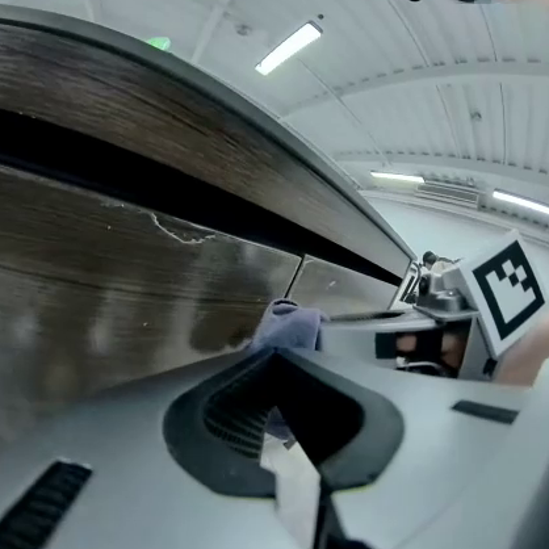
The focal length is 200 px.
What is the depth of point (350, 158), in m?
3.982
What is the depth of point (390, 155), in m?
3.214
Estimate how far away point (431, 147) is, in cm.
244.6
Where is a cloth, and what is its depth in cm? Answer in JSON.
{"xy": [288, 325], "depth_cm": 15.3}
